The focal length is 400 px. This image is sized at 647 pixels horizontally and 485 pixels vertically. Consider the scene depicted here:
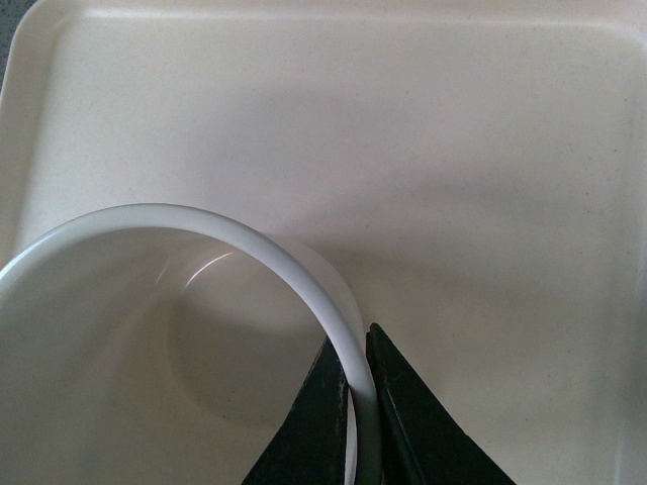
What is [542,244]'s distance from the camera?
15.6 centimetres

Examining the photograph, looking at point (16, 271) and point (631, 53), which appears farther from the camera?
point (631, 53)

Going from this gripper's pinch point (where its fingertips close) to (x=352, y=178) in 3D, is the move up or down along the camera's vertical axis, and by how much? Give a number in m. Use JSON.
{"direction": "up", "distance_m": 0.052}

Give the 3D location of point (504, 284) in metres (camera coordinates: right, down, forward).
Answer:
(0.071, 0.015, 0.157)

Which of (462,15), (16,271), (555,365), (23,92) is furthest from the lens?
(23,92)

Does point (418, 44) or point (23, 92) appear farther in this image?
point (23, 92)

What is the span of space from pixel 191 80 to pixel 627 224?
0.197 meters

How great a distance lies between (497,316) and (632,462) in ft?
0.214

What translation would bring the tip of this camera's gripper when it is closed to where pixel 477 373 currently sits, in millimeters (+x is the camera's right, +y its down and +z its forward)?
(52, 26, 54)

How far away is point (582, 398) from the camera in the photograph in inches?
5.80

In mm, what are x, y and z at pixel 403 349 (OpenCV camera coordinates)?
(32, 41, 161)

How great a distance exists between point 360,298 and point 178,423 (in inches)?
3.31

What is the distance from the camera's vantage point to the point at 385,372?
3.12 inches

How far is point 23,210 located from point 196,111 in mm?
104

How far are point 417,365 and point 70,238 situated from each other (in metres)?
0.128

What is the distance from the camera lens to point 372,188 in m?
0.171

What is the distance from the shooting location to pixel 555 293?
15.3cm

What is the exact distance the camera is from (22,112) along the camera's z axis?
206 millimetres

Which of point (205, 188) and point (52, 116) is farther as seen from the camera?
point (52, 116)

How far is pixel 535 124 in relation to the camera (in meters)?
0.162

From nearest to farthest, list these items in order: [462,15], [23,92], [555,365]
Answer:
[555,365] → [462,15] → [23,92]

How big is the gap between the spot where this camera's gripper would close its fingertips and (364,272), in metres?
0.068

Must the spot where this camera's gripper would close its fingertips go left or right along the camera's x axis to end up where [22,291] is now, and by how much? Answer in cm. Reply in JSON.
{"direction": "left", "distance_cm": 7.3}

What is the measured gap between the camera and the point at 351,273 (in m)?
0.168

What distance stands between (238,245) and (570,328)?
136mm

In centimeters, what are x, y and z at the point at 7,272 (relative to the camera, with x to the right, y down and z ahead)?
(-6.5, 0.5, 8.2)

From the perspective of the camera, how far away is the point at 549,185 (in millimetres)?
158
